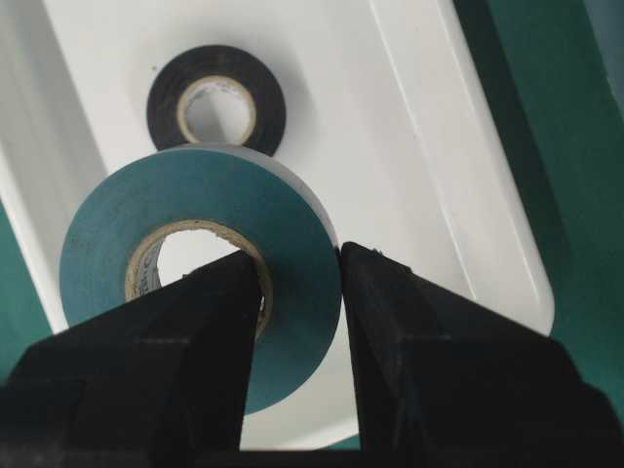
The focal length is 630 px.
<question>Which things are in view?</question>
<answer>Teal tape roll, black tape roll, white tray, dark gripper fingers, green surface</answer>
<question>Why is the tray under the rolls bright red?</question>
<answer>The tray isn't red; it's white.</answer>
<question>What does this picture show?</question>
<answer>A dark gripper holds a large roll of tape above a white tray, where a smaller roll of tape lies, with a green surface around the tray.</answer>
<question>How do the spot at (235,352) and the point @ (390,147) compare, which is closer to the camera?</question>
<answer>The spot at (235,352)</answer>
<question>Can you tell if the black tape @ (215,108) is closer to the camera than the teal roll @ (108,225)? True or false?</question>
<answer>False</answer>
